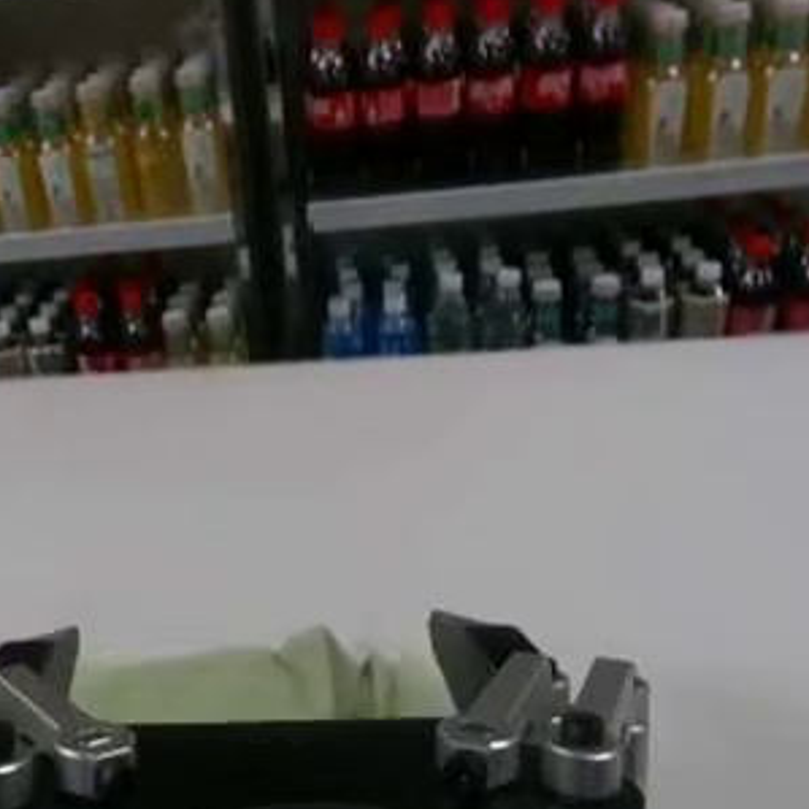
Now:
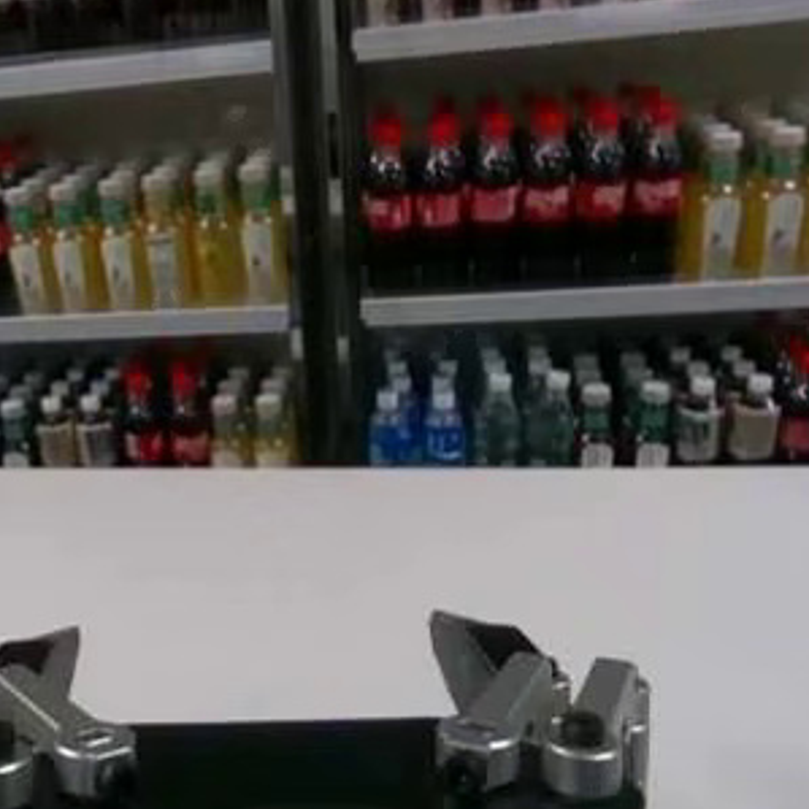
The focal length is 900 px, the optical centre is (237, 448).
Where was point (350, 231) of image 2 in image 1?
[292, 135]
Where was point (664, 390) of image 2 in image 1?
[614, 283]
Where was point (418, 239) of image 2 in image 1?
[363, 138]
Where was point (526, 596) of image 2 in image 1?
[456, 475]
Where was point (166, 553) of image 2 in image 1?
[100, 456]
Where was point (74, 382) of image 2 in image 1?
[22, 306]
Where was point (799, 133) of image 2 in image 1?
[745, 9]
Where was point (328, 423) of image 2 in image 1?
[281, 336]
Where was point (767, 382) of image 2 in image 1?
[715, 270]
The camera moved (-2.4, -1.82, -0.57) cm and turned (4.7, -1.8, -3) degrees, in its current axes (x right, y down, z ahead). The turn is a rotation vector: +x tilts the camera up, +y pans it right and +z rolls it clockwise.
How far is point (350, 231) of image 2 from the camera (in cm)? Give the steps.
In image 1: (292, 135)
Lens distortion: small
With the camera's turn undone = (292, 135) rotated by (-4.7, 1.8, 3) degrees = (333, 219)
Disparity in x = 333 - 350 = -17 px
Pixels from centre = 333 - 237 = 96 px
Depth = (focal length * move right - pixels from centre * move ahead) / disparity = (900 * (-2.4) - 96 * (-0.57)) / (-17) = (-2160 - (-54.72)) / (-17) = -2105.28 / (-17) = 123.8 cm
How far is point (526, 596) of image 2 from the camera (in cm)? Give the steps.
In image 1: (456, 475)
Lens distortion: small
With the camera's turn undone = (456, 475) rotated by (-4.7, 1.8, 3) degrees = (484, 562)
Disparity in x = 484 - 526 = -42 px
Pixels from centre = 484 - 237 = 247 px
Depth = (focal length * move right - pixels from centre * move ahead) / disparity = (900 * (-2.4) - 247 * (-0.57)) / (-42) = (-2160 - (-140.79)) / (-42) = -2019.21 / (-42) = 48.1 cm
